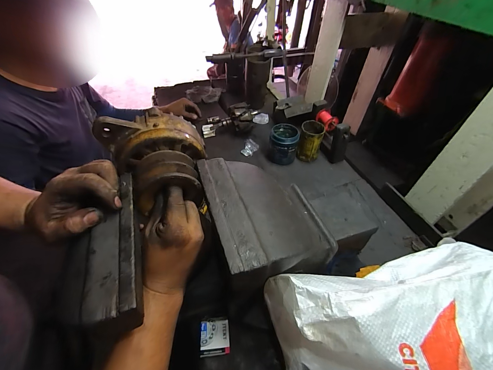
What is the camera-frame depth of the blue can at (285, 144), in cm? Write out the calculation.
Opposite edges: (284, 123), (284, 165)
Actual span across the view ≈ 14.0 cm
Apparent span = 165 - 123 = 42 px
Focal length ≈ 240 px
Depth = focal length * actual span / apparent span = 240 * 14.0 / 42 = 80.0 cm
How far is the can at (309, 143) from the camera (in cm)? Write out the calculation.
Opposite edges: (314, 120), (307, 162)
Actual span across the view ≈ 14.2 cm
Apparent span = sqrt((314 - 307)^2 + (162 - 120)^2) = 43 px
Depth = focal length * actual span / apparent span = 240 * 14.2 / 43 = 79.3 cm
